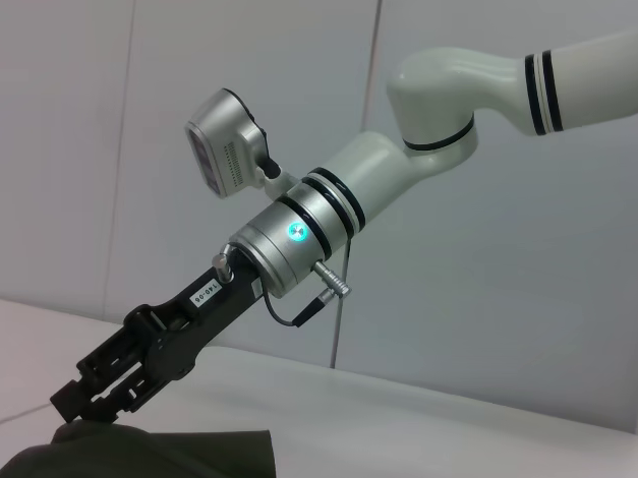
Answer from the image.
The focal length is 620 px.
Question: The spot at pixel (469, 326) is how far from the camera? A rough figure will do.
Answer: 77 cm

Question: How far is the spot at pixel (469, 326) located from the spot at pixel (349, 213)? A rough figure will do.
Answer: 38 cm

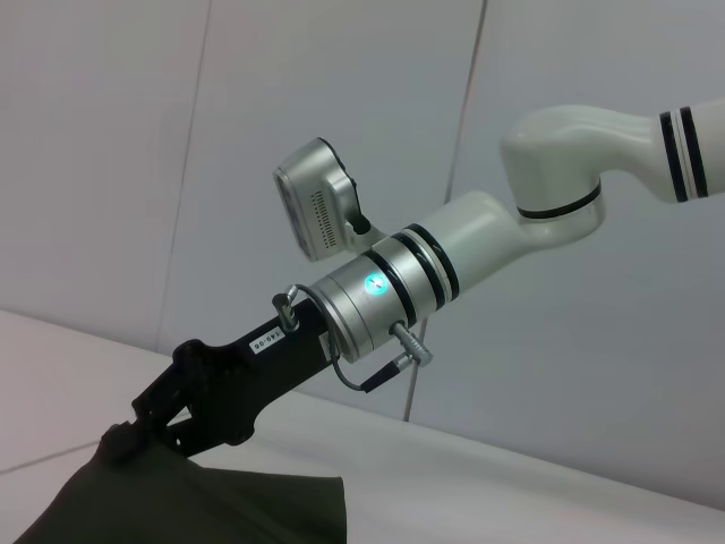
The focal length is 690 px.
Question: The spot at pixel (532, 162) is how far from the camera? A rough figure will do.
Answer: 46 cm

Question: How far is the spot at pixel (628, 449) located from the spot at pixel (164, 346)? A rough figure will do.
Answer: 58 cm

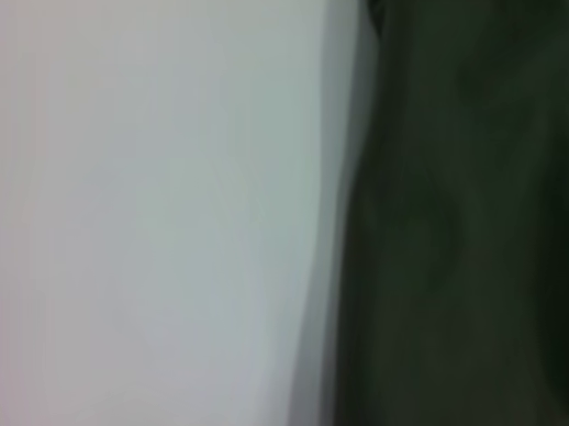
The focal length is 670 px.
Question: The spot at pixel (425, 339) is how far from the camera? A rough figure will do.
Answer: 20 cm

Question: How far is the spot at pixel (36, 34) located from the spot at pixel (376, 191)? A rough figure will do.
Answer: 10 cm

